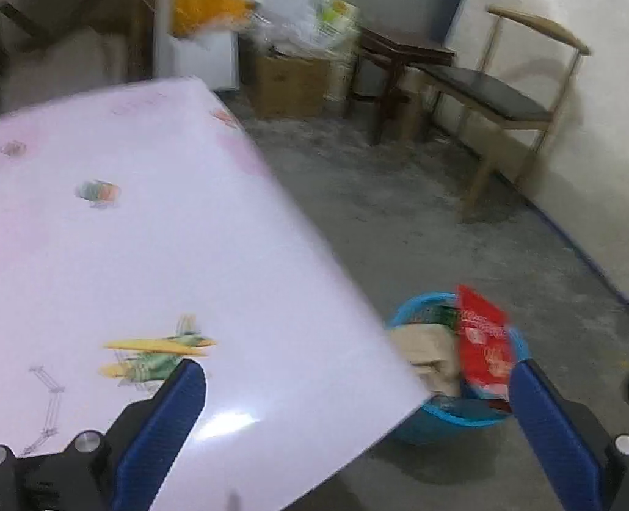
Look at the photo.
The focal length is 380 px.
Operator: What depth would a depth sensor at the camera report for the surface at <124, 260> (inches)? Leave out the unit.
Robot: 10.5
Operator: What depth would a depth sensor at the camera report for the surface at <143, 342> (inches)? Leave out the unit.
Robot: 8.6
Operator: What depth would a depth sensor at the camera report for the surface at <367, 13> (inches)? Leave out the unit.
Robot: 61.2
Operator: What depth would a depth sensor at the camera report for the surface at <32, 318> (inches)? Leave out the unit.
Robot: 8.6
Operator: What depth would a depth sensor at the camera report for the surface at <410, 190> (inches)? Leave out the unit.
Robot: 50.7
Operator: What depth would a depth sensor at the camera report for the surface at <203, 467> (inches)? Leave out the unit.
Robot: 6.7
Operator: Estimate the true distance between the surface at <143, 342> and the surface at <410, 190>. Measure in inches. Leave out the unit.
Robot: 46.9
